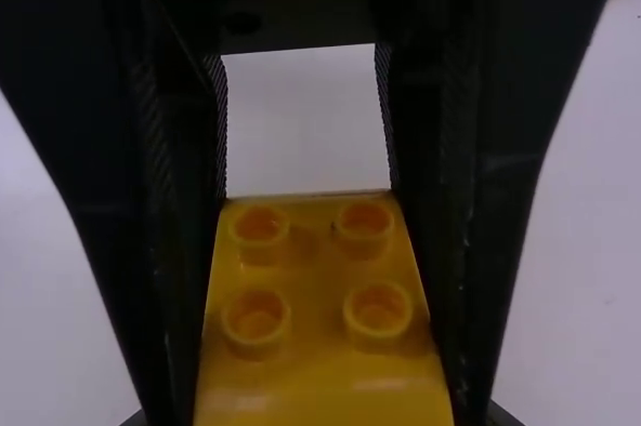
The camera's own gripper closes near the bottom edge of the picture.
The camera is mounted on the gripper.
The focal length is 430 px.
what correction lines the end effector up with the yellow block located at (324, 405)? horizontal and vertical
0.0 cm right and 3.0 cm up should do it.
